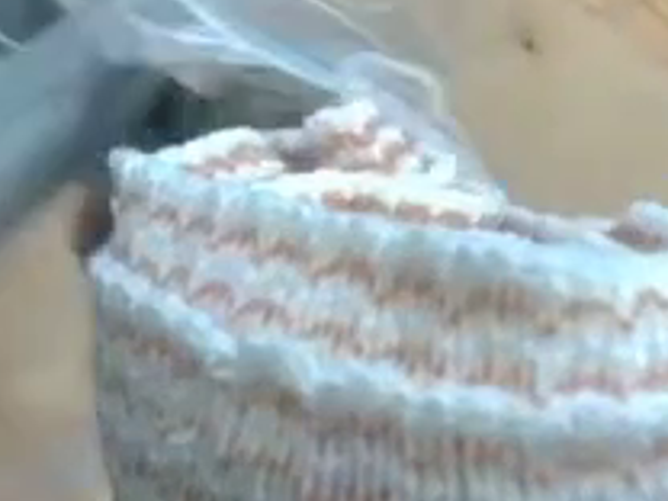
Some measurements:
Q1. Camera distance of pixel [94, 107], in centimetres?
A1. 13 centimetres

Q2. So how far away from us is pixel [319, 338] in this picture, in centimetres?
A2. 6 centimetres

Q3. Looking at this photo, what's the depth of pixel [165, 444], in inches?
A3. 3 inches

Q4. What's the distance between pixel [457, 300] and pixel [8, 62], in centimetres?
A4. 9 centimetres

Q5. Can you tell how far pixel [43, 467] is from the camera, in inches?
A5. 17 inches

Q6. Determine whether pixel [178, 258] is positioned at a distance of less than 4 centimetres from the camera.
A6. no

